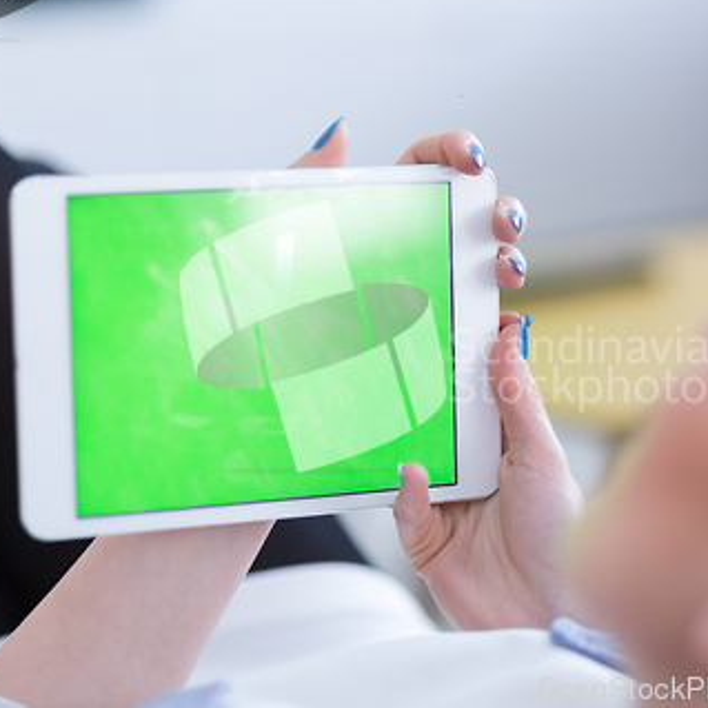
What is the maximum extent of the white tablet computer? approx. 19.3cm
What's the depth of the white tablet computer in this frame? approx. 45.9cm
